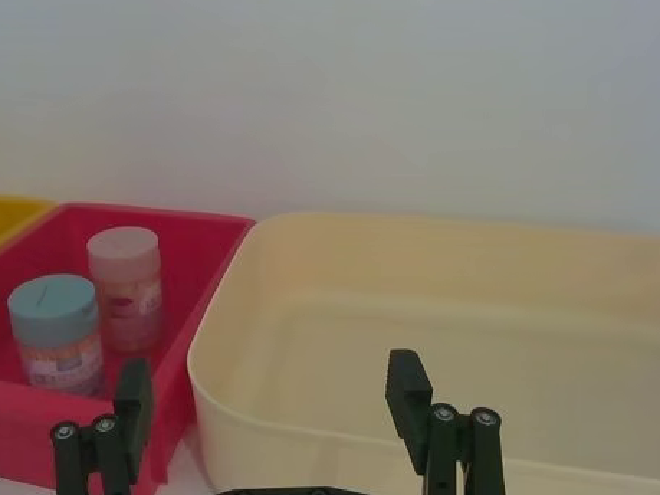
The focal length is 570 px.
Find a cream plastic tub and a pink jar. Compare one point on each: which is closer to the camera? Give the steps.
Cream plastic tub: at (567, 330), depth ≈ 42.9 cm
Pink jar: at (122, 253), depth ≈ 37.3 cm
Depths: 37.3 < 42.9
Closer to the camera: pink jar
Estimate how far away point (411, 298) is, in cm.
45.7
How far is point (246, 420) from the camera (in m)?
0.24
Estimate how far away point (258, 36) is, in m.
0.46
